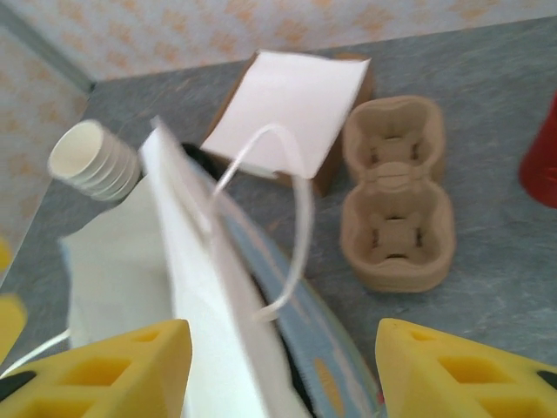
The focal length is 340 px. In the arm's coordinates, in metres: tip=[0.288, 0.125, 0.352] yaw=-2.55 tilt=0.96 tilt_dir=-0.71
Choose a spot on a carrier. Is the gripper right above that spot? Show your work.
Carrier: at (396, 205)
Going straight down, the gripper lands at: (389, 363)
Error right in the picture ≈ 0.034 m
Error up in the picture ≈ 0.153 m
Picture right, in the arm's axes = (cos(yaw), sin(yaw)) = (cos(-2.55), sin(-2.55)) = (-0.830, -0.558)
Picture up, in the arm's axes = (-sin(yaw), cos(yaw)) = (0.558, -0.830)
Move = error right × picture right + error up × picture up = 0.034 × (-0.830, -0.558) + 0.153 × (0.558, -0.830) = (0.057, -0.146) m
Target = tip + move = (0.288, 0.125) + (0.057, -0.146) = (0.345, -0.021) m
Length of the move = √(0.057² + (-0.146)²) = 0.157 m
Lined up (within 0.02 m)? 0.157 ≥ 0.02, so no
